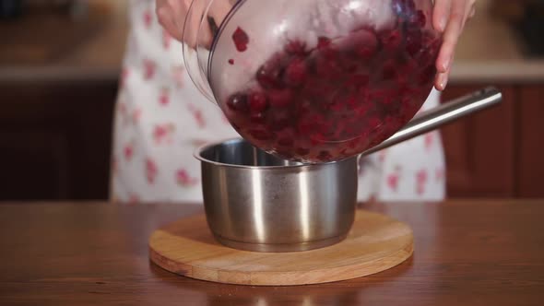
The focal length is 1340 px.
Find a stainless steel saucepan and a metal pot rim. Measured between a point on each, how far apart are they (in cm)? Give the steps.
Stainless steel saucepan: at (298, 190), depth: about 131.1 cm
Metal pot rim: at (241, 139), depth: about 143.2 cm
Offset in the image plane: about 7.7 cm
Depth offset = 143.2 - 131.1 = 12.1 cm
Straight-line distance = sqrt(offset in the image plane^2 + depth offset^2) = sqrt(7.7^2 + 12.1^2) = 14.3 cm
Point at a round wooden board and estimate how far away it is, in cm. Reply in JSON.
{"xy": [282, 267], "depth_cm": 129.3}
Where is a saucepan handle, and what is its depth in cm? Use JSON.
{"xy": [442, 116], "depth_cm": 139.9}
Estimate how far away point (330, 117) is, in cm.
122.7
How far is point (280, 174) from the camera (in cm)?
130.5
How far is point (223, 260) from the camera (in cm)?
132.5
